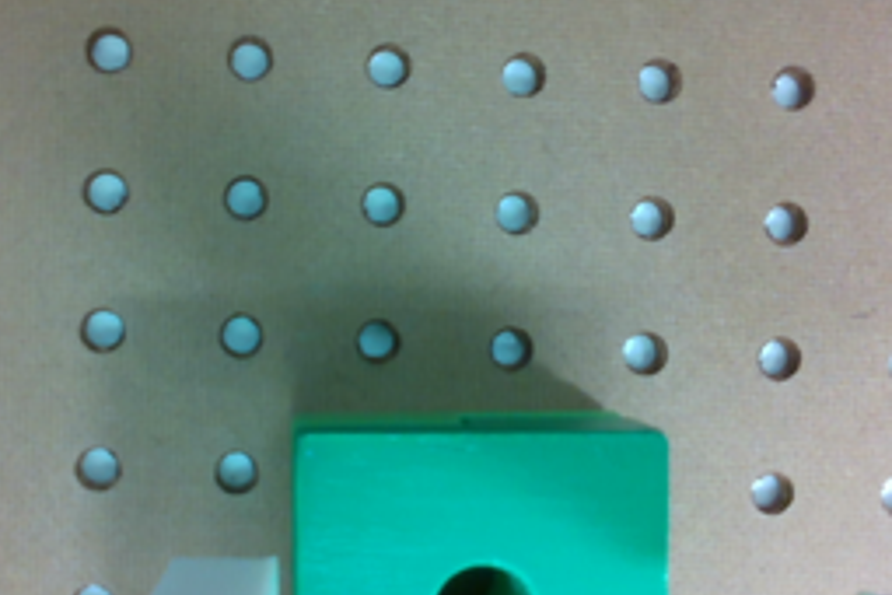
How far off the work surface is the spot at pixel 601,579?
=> About 1.3 inches
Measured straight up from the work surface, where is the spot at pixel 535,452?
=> About 1.2 inches
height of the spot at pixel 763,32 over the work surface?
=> About 0.0 inches
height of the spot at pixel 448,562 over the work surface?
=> About 1.3 inches
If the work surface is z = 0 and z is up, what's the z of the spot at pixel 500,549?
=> About 1.3 inches
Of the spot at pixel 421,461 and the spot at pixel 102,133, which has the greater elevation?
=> The spot at pixel 421,461
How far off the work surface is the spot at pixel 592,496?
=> About 1.3 inches
